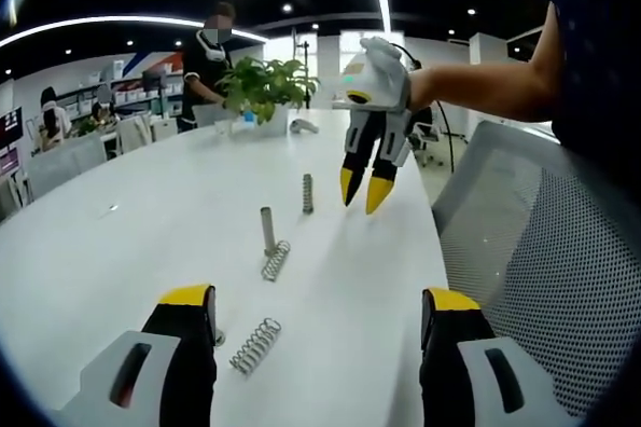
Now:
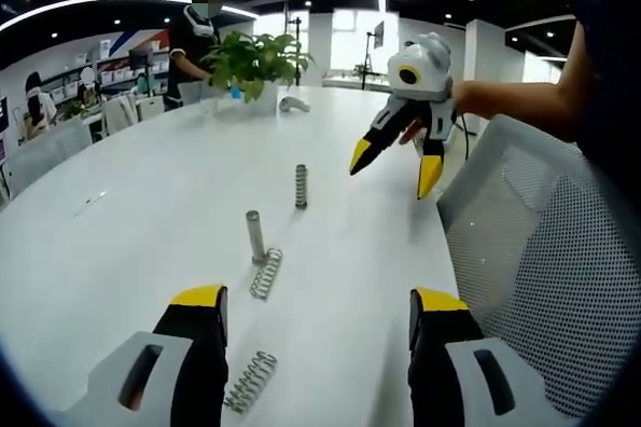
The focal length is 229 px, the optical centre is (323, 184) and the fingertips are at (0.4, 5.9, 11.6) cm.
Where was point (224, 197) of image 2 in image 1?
[235, 207]
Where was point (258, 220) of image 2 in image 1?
[270, 215]
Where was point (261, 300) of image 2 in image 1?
[270, 281]
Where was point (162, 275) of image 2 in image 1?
[170, 274]
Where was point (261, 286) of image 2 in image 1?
[271, 271]
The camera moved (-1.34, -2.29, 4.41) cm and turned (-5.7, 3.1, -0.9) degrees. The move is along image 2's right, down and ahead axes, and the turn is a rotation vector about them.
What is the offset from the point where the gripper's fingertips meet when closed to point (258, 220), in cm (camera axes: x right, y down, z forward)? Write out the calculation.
In image 1: (270, 215)
Lens distortion: small
With the camera's turn undone = (270, 215) rotated by (5.7, -3.1, 0.9) degrees = (257, 191)
Parallax in y = 191 - 220 = -29 px
Pixels from centre = 191 - 184 = 7 px
Depth = (focal length * move down - pixels from centre * move ahead) / parallax = (229 * (-2.29) - 7 * 4.41) / (-29) = (-524.41 - 30.87) / (-29) = -555.28 / (-29) = 19.1 cm
Right of the camera ~ -5.7 cm
Down from the camera ~ 3.1 cm
From the fingertips = (right, down, depth) - fingertips = (-5.7, 3.1, 19.1) - (0.4, 5.9, 11.6) = (-6.1, -2.8, 7.5) cm
Is that point where the fingertips would close? no
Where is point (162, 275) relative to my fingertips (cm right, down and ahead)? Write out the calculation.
In image 1: (170, 274)
Lens distortion: too large to triangulate
Estimated depth ~ 17.5 cm
Right of the camera ~ -16.4 cm
Down from the camera ~ 9.2 cm
From the fingertips = (right, down, depth) - fingertips = (-16.4, 9.2, 17.5) - (0.4, 5.9, 11.6) = (-16.8, 3.3, 5.9) cm
Is that point where the fingertips would close? no
